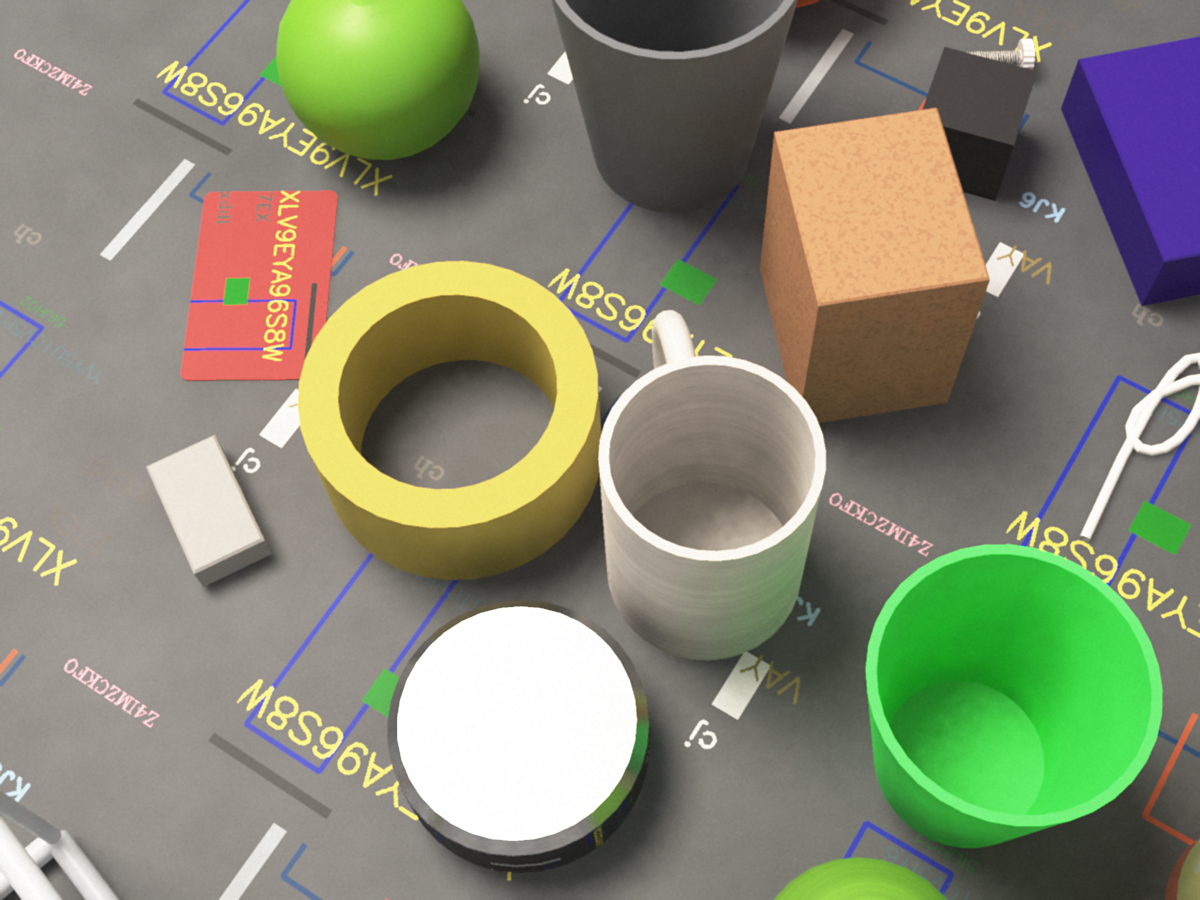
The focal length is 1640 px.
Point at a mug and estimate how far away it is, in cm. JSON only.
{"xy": [707, 491], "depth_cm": 59.3}
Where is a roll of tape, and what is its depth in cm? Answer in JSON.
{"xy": [425, 336], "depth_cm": 60.4}
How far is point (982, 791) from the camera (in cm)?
54.3
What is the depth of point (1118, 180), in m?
0.622
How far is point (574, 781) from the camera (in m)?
0.517
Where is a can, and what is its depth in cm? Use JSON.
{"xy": [520, 735], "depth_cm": 52.4}
